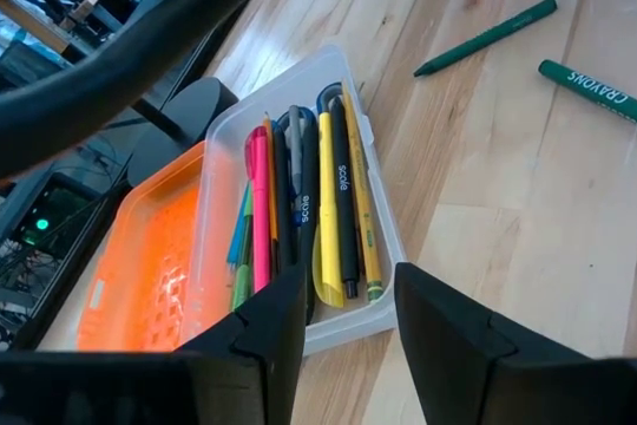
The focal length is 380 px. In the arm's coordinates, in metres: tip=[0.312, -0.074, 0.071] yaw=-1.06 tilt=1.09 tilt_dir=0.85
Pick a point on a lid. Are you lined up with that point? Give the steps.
Lid: at (144, 270)
Going straight down, the gripper lands at: (445, 358)
Offset right in the image ≈ -0.255 m
Offset up in the image ≈ 0.119 m
Image right, in the arm's axes = (cos(yaw), sin(yaw)) = (cos(-1.06), sin(-1.06)) = (0.489, -0.872)
Image up, in the arm's axes = (-sin(yaw), cos(yaw)) = (0.872, 0.489)
Move = offset right × image right + offset up × image up = -0.255 × (0.489, -0.872) + 0.119 × (0.872, 0.489) = (-0.021, 0.281) m
New position = tip + move = (0.312, -0.074) + (-0.021, 0.281) = (0.291, 0.207) m
Length of the move = √((-0.021)² + 0.281²) = 0.282 m
Lined up (within 0.02 m)? 0.282 ≥ 0.02, so no
